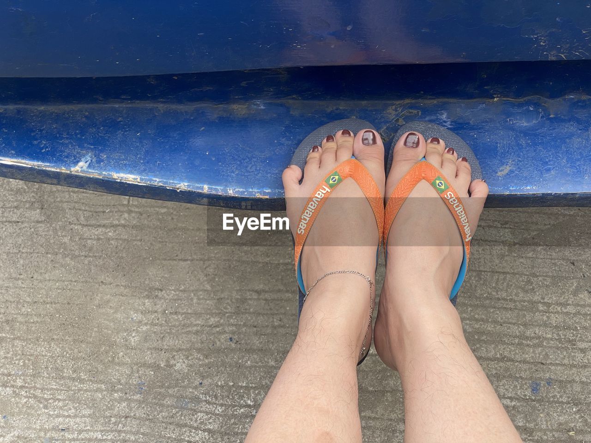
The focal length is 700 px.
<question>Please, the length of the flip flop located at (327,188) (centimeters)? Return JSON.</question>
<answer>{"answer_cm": 24.5}</answer>
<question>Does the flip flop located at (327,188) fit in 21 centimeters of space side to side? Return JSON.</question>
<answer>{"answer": true}</answer>
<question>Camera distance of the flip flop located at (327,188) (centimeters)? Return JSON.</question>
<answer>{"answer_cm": 70.7}</answer>
